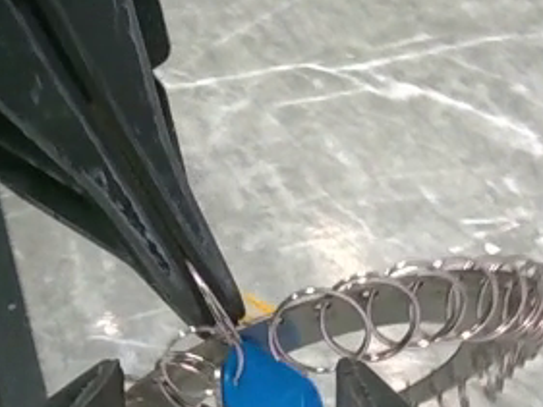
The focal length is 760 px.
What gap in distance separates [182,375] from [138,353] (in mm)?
251

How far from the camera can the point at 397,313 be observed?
17.4 cm

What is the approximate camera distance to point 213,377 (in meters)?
0.170

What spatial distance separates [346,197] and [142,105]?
29.5cm

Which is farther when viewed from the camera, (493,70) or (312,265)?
(493,70)

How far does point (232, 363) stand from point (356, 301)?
3.1cm

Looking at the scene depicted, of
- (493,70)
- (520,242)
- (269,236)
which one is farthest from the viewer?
(493,70)

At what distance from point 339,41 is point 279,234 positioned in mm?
148

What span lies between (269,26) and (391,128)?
0.402ft

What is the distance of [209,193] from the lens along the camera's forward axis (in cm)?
46.4

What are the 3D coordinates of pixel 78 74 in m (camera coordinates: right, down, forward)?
(-0.039, -0.026, 0.157)

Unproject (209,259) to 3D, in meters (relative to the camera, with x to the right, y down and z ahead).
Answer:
(-0.014, 0.012, 0.166)

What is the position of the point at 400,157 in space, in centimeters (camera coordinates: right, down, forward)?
(7.6, -2.6, 45.4)

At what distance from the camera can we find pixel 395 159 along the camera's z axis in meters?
0.454

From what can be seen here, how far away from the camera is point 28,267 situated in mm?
458

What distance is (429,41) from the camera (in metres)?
0.498

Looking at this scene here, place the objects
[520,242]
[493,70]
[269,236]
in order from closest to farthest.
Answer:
[520,242]
[269,236]
[493,70]

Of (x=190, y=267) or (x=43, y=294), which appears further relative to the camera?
(x=43, y=294)

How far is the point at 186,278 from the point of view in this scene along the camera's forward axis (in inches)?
6.50

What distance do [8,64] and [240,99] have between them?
1.156ft

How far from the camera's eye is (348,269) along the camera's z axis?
1.378 ft

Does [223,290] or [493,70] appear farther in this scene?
[493,70]

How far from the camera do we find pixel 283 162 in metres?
0.466
